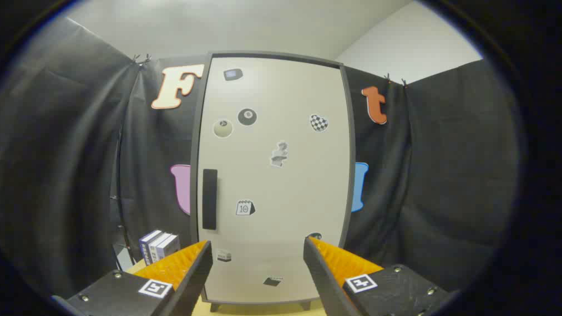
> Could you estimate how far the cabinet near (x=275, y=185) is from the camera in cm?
38.2 cm
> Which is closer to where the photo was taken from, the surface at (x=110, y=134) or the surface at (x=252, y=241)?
the surface at (x=252, y=241)
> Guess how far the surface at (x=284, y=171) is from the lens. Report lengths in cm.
38.6 cm
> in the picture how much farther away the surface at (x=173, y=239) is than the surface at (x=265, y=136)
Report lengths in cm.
17.3 cm
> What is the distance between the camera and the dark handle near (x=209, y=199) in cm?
34.7 cm
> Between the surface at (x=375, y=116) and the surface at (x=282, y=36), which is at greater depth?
the surface at (x=282, y=36)
